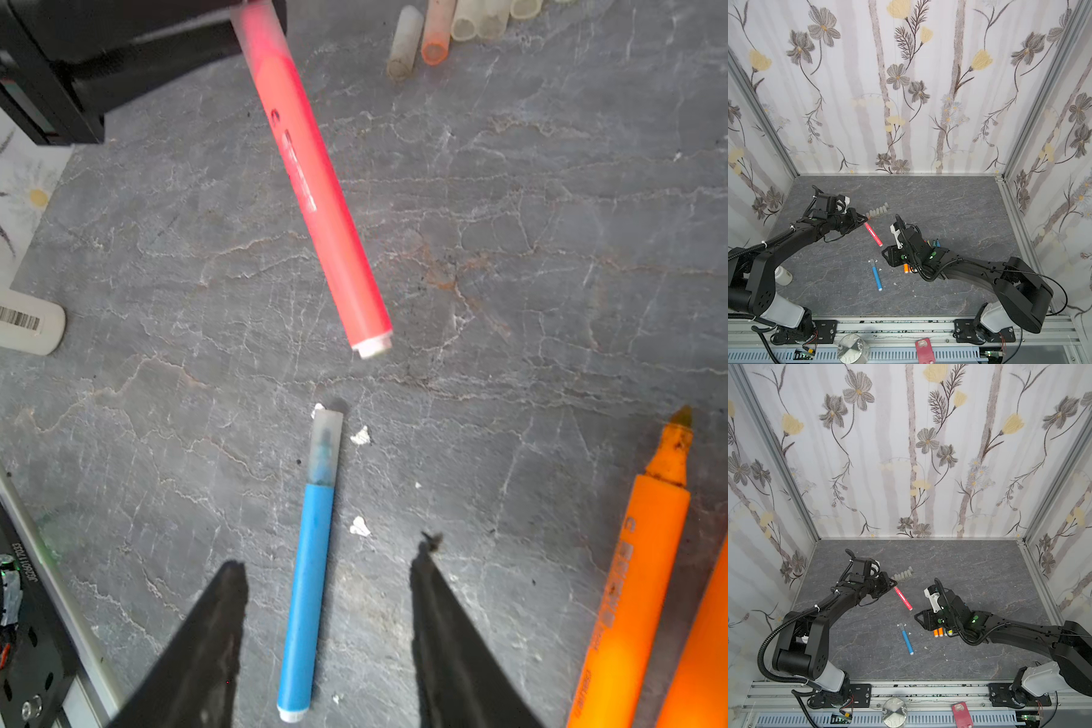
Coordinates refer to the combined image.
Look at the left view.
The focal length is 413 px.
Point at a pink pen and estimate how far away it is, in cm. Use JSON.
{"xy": [317, 188], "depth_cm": 13.8}
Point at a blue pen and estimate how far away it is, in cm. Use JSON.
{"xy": [309, 599], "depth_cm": 19.4}
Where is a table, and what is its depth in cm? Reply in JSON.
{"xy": [607, 221], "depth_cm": 17.9}
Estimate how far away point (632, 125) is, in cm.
18.2
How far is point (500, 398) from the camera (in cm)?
18.4
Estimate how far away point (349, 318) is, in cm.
13.8
